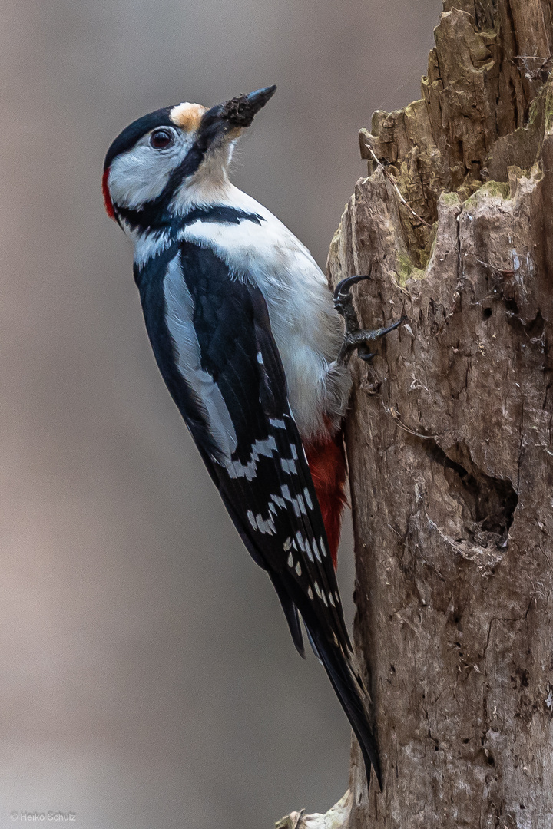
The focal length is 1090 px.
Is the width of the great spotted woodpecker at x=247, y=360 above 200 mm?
no
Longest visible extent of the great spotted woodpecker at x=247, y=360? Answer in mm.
220
